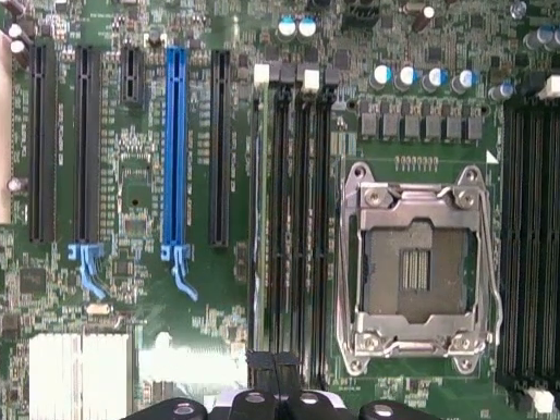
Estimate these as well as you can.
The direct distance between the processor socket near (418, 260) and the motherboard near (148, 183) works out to 135 millimeters.
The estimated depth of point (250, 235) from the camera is 204 millimeters.
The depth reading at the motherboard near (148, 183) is 201 millimeters.
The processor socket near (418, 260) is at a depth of 211 millimeters.
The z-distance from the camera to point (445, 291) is 212 millimeters.
